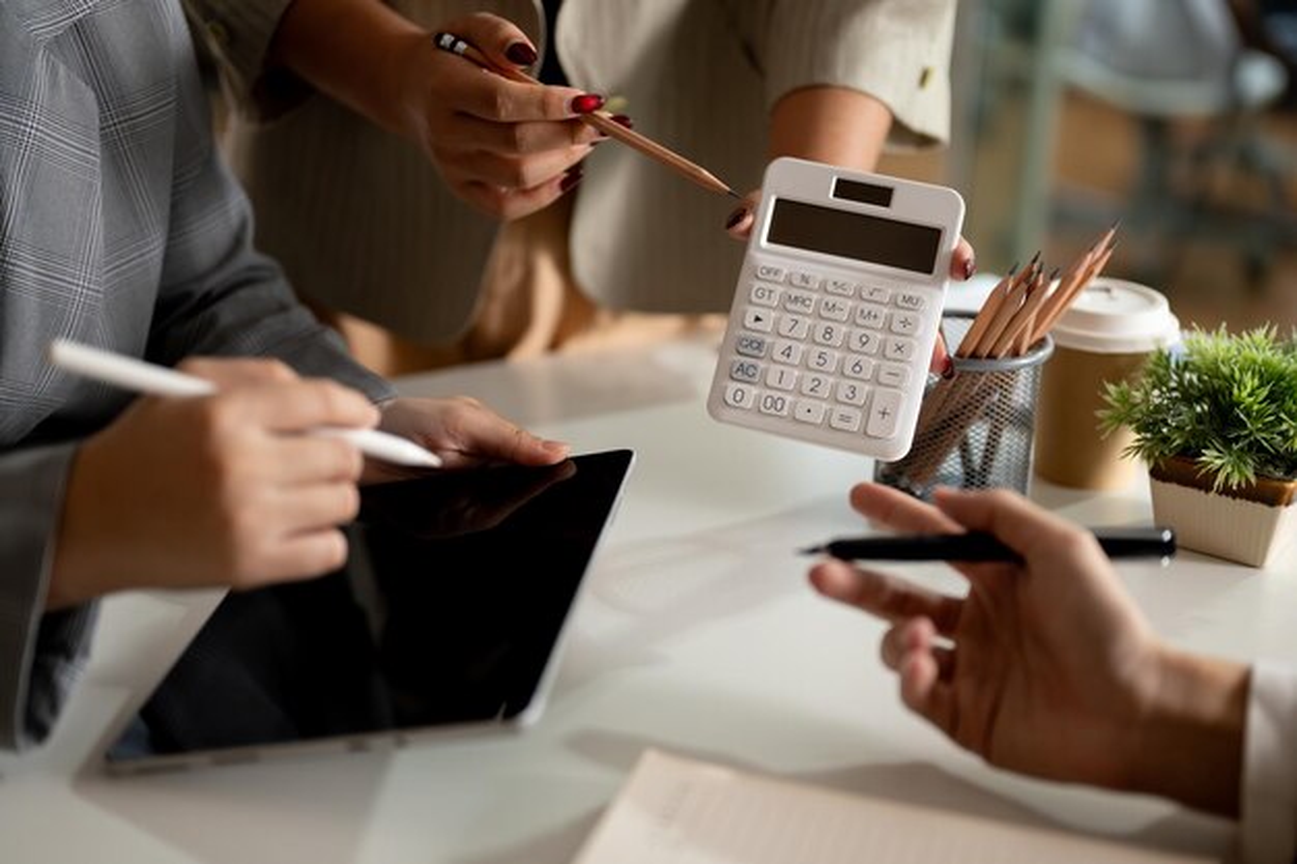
Euclidean the surface at (806, 61)–the digital tablet seen at (392, 624):
441 millimeters
the surface at (173, 622) → the disposable coffee cup seen at (1084, 376) length:
469 millimeters
the digital tablet seen at (392, 624) depth (from camera):
978 millimeters
